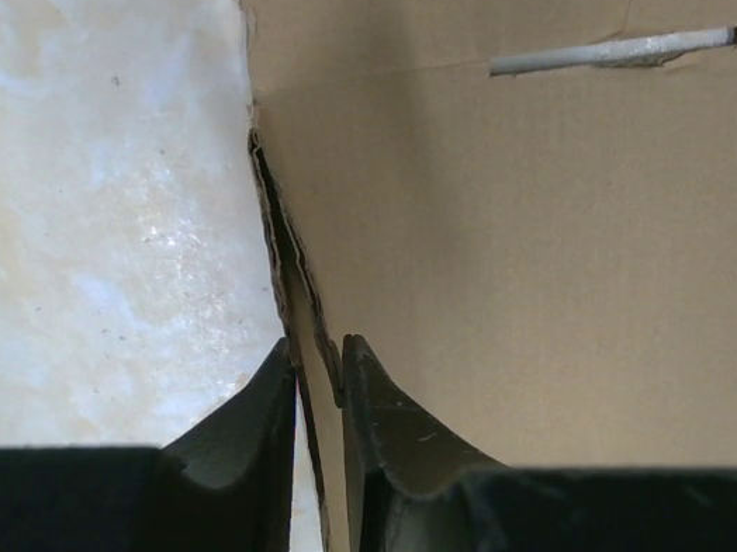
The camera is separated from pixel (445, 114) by 16.2 cm.
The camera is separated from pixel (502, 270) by 17.8 cm.
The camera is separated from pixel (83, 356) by 19.5 cm.
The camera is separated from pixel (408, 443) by 8.4 cm.
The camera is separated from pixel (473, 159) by 16.6 cm.
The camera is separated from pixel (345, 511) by 20.5 cm.
